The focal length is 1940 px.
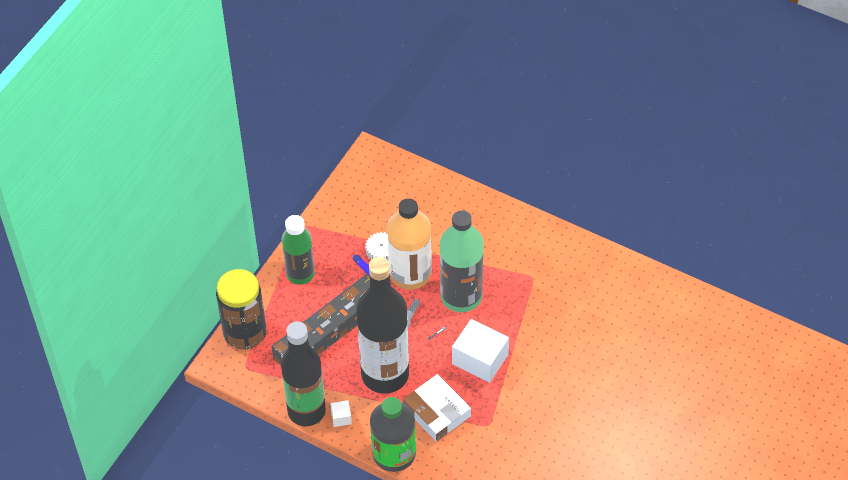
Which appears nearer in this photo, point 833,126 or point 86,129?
point 86,129

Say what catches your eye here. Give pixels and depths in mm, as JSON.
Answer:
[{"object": "bottle", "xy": [382, 332], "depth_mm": 2894}]

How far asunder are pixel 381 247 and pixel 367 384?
0.257 metres

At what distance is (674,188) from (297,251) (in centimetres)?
120.4

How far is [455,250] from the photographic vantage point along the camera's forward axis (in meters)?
2.998

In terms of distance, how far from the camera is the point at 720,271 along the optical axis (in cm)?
391.6

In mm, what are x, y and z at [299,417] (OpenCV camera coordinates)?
(-192, 274, 2989)

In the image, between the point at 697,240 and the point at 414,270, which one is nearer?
the point at 414,270

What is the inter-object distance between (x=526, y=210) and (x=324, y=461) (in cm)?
73.5

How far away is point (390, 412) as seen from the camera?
2857 mm

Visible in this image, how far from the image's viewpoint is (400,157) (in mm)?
3309

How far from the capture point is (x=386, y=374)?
2.993 m

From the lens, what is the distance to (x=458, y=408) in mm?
2992

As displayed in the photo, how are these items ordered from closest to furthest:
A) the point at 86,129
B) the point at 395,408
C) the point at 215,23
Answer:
1. the point at 395,408
2. the point at 86,129
3. the point at 215,23

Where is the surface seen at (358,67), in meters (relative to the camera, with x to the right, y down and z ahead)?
(-0.143, -0.377, 4.237)

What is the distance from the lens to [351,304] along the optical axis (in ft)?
10.134

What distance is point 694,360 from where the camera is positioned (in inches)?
120.82

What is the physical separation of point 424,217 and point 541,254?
0.240 metres
